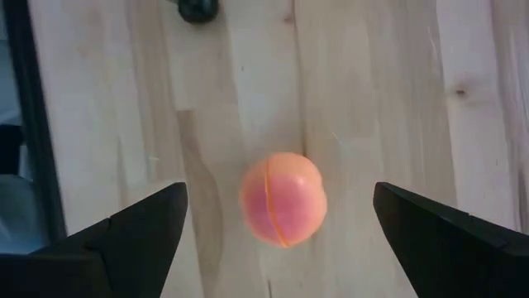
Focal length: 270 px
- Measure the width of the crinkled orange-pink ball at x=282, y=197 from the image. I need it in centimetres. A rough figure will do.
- I'd put it at 5cm.
